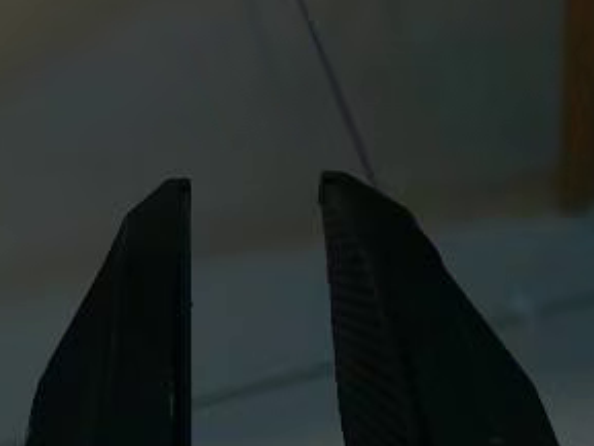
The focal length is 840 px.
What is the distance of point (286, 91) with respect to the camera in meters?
0.928

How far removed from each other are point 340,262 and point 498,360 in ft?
0.082

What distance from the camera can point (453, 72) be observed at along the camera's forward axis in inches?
36.90

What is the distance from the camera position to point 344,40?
0.956 metres

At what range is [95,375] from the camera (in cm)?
7.4

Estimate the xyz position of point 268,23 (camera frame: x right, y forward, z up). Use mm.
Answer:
(-33, 966, 234)

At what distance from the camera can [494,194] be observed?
34.71 inches

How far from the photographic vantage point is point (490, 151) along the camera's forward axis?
899 mm

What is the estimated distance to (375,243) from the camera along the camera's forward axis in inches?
3.57

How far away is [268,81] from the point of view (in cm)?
93.2

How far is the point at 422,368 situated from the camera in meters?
0.078

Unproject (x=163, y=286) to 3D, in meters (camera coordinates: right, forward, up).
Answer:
(-0.013, 0.082, -0.006)

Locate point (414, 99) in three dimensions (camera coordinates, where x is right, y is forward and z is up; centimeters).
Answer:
(12.7, 92.3, 13.5)
